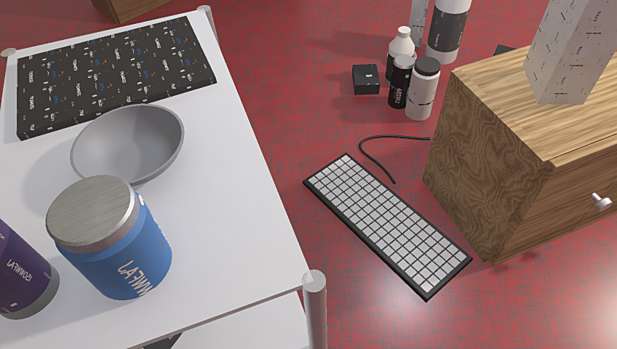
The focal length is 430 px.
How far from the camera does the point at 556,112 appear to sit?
0.643m

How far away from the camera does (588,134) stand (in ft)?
2.007

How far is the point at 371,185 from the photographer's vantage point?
0.921 metres

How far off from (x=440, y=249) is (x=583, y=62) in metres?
0.396

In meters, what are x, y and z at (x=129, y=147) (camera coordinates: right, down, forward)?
(-0.200, -0.030, 0.475)

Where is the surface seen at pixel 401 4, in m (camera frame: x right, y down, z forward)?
(0.308, -0.559, 1.404)

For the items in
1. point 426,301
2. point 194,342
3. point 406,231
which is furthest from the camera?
point 406,231

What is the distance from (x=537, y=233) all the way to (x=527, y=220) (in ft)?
0.311

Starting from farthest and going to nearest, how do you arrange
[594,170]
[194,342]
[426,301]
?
1. [426,301]
2. [594,170]
3. [194,342]

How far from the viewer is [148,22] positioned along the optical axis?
0.644 metres

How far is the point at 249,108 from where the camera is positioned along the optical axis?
111.5 cm

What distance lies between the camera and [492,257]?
793mm

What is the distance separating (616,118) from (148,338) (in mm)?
686

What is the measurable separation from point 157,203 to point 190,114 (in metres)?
0.130

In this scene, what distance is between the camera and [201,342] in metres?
0.537

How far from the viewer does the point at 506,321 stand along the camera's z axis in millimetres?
743

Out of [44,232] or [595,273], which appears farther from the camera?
[595,273]

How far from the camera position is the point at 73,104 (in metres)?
0.516

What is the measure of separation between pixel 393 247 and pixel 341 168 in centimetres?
22.2

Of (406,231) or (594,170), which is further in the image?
(406,231)

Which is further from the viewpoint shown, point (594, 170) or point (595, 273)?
point (595, 273)

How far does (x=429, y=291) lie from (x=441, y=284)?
2.6 cm

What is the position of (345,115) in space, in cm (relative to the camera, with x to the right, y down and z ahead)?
(9.3, -14.9, 108.3)
